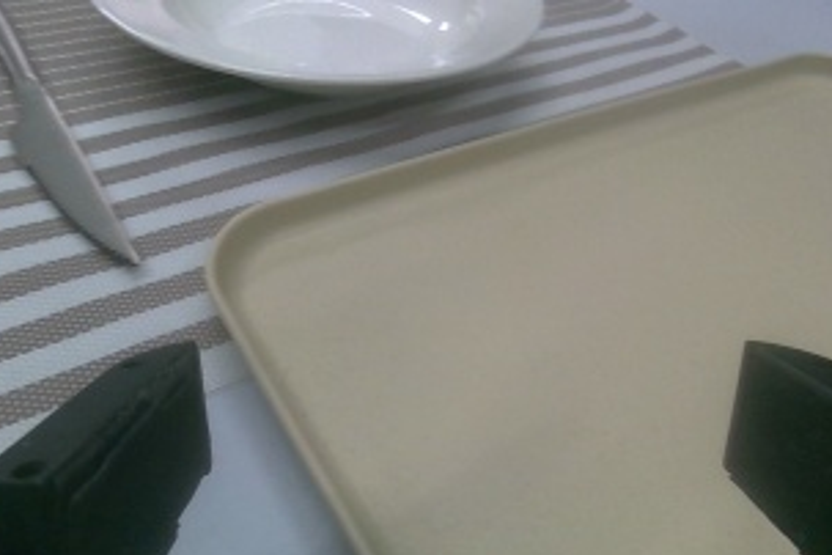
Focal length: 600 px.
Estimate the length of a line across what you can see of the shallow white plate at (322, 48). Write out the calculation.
True size ≈ 14.8 cm
Edges: (149, 46), (520, 46)
Size in the image = 520 − 149 = 371 px
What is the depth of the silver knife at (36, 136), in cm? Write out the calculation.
True size ≈ 1.9 cm
Edges: (18, 147), (61, 123)
Size in the image = √((61 − 18)² + (147 − 123)²) = 49 px
Depth = focal length × true size / size in the image = 600 × 1.9 / 49 = 23.3 cm
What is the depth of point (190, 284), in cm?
19.1
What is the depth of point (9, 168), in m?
0.216
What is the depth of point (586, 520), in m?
0.153
